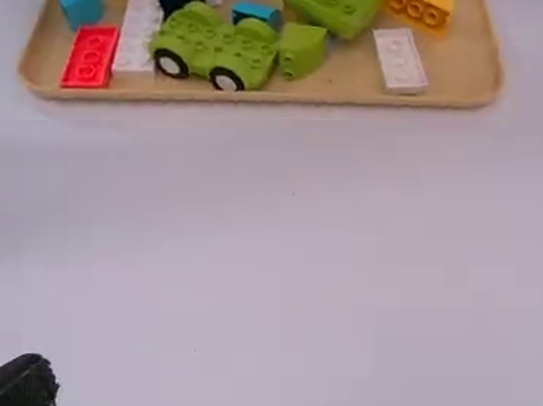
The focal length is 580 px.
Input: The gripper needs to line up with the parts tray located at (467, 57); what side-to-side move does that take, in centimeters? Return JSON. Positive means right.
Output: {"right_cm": 11}
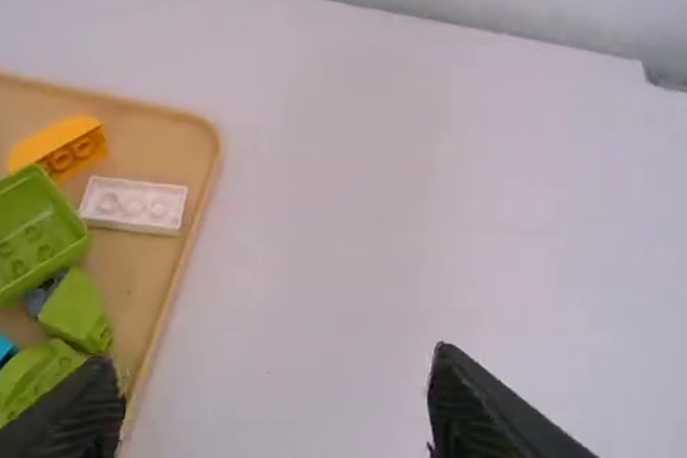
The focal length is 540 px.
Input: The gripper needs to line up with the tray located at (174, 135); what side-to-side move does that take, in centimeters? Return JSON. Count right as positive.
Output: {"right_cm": -7}
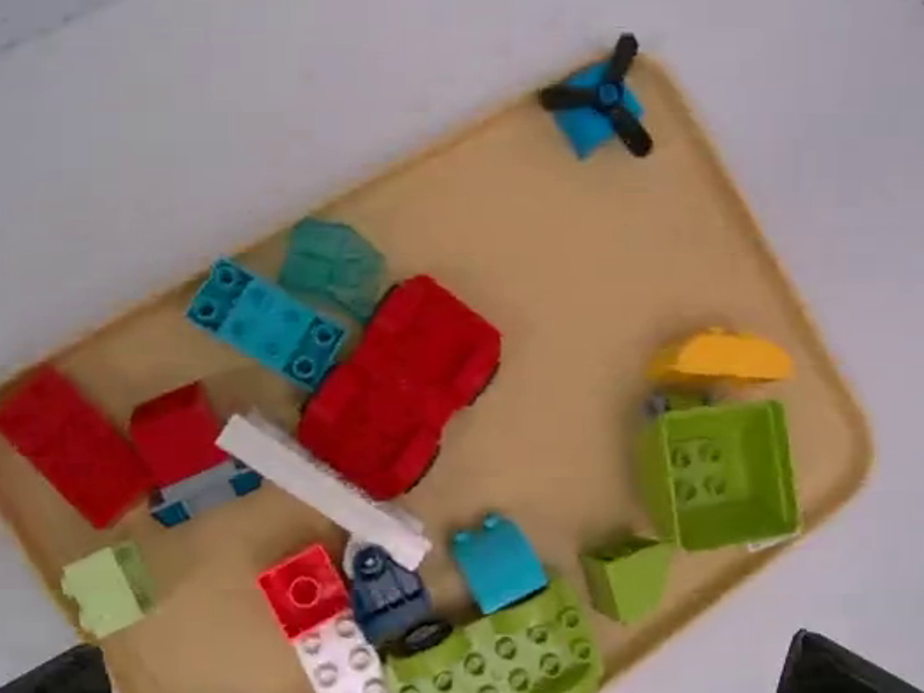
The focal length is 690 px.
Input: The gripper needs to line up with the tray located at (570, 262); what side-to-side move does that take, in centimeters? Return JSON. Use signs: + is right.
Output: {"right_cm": 7}
